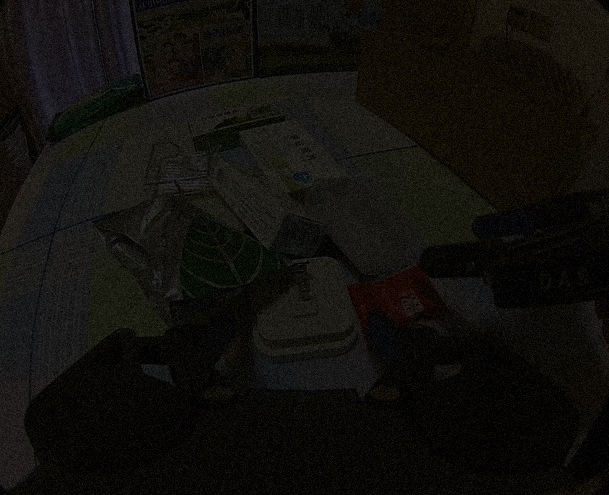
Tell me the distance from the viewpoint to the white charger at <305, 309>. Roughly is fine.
0.16 metres.
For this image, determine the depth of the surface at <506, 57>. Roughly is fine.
0.56 metres.
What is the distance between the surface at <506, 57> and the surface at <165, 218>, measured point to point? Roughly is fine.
1.00 metres.
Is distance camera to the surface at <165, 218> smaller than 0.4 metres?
Yes.
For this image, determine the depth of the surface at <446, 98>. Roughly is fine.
0.27 metres.
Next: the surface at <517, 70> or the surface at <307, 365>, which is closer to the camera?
The surface at <307, 365>.
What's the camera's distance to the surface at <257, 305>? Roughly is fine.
0.16 metres.
